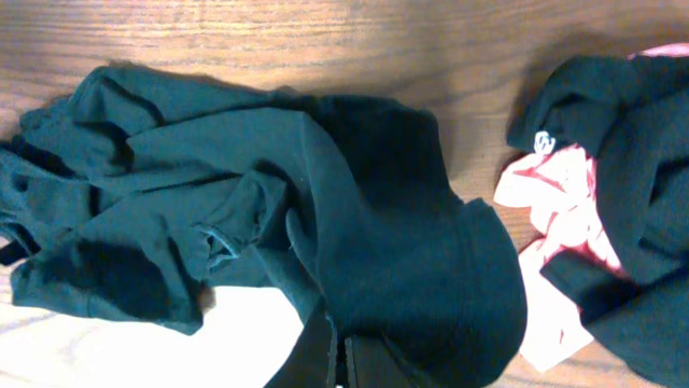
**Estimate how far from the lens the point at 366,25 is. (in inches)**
12.2 inches

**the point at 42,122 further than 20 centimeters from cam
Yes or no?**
yes

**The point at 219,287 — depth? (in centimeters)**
32.3 centimeters

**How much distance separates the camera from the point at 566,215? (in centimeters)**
28.2 centimeters

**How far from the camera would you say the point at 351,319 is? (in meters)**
0.076 meters

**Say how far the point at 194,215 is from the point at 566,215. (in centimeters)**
31.6 centimeters

